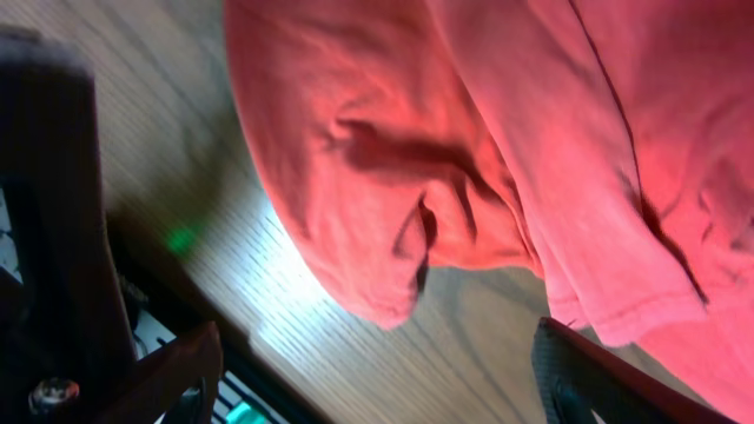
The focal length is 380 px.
In end-effector terms, how much left/right and up/down until the tool tip points at the red cloth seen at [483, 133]? The offset is 0.054 m right and 0.026 m up.
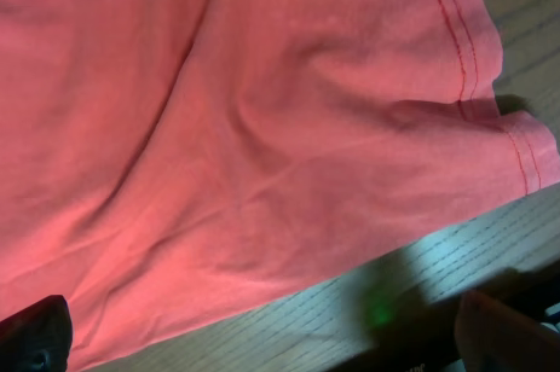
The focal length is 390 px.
In end-effector terms, how much left/right and up/down until the tool tip points at the cloth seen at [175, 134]? The offset is 0.051 m left and 0.000 m up.
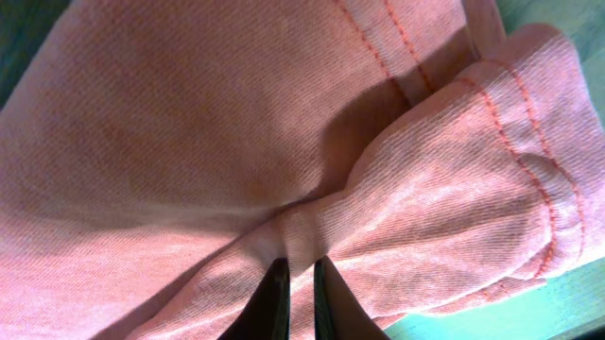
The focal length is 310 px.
In end-effector terms, how much left/right and up/down until the tool tip points at the cloth seen at [238, 133]? The offset is 0.015 m left and 0.047 m up.
